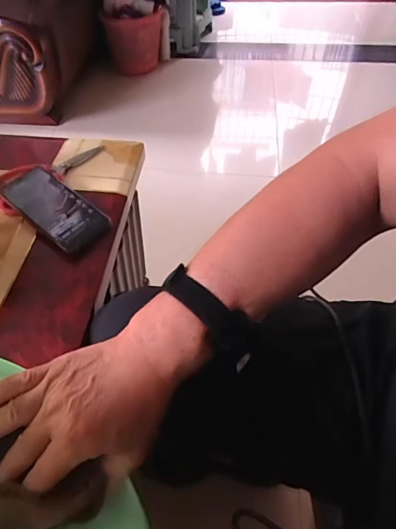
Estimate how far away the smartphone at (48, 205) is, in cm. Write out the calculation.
Edges: (14, 178), (96, 243)
True size across the line of sight ≈ 14.1 cm
Size in pixels = √((96 - 14)² + (243 - 178)²) = 105 px
Focal length ≈ 410 px
Depth = focal length · true size / size in pixels = 410 · 14.1 / 105 = 55.1 cm
